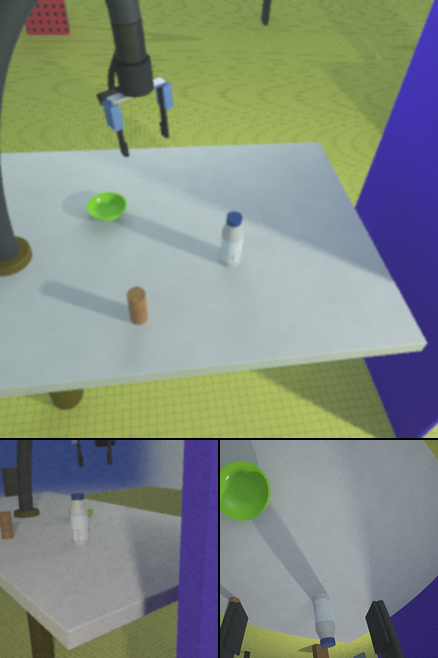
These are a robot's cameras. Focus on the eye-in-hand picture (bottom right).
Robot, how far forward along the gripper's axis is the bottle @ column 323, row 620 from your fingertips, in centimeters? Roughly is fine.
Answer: 11 cm.
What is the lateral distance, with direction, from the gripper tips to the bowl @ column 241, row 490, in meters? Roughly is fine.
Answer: 0.10 m to the left.
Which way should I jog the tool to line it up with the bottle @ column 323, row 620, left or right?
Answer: Right.
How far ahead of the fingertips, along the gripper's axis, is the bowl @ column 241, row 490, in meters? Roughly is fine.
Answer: 0.16 m.
